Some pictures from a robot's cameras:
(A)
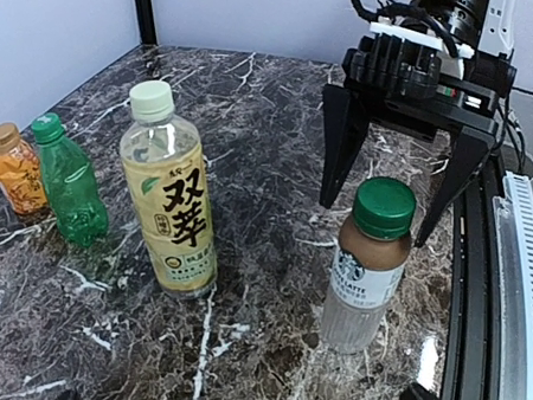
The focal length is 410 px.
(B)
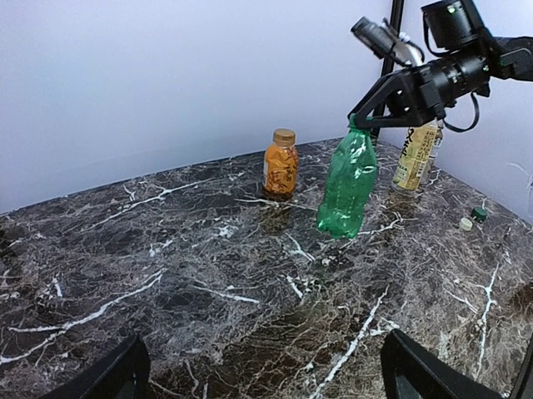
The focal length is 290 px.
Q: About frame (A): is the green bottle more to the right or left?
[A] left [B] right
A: A
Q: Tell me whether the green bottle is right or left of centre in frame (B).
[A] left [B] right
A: B
